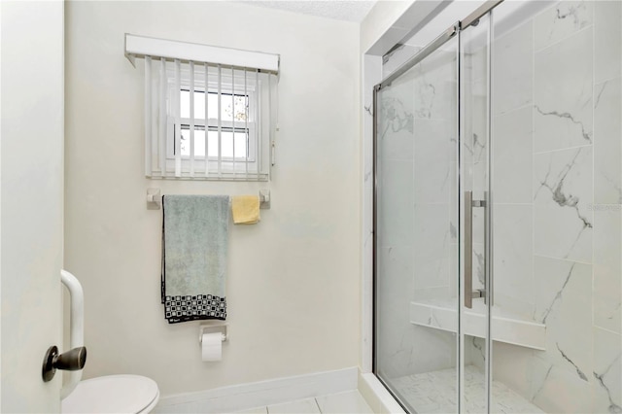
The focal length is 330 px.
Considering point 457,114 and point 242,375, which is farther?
point 242,375

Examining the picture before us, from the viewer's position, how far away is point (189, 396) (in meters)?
1.71

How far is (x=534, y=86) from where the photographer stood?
151 cm

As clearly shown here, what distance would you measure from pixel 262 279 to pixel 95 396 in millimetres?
877

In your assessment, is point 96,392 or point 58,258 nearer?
point 58,258

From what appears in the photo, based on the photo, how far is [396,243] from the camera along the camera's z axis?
1768mm

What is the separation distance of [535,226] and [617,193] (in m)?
0.33

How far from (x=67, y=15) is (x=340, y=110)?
1431mm

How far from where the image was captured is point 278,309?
1.85 metres

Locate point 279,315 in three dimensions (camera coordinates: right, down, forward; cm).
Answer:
(-18, 62, 186)

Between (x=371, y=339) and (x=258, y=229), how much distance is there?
938 mm

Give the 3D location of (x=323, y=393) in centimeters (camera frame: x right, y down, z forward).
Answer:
(7, 109, 191)

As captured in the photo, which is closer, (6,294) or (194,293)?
(6,294)

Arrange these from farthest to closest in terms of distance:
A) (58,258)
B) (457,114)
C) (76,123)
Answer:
(76,123) → (457,114) → (58,258)

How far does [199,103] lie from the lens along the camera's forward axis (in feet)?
5.69

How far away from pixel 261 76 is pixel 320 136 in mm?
462

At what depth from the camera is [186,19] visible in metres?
1.70

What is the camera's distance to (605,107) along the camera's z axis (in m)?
1.28

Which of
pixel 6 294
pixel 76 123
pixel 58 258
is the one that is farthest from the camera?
pixel 76 123

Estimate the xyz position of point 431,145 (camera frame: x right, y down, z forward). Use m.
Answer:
(0.55, -0.28, 1.49)

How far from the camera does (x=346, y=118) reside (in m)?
1.95

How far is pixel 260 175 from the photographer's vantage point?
179 cm

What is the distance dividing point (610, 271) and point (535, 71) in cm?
92
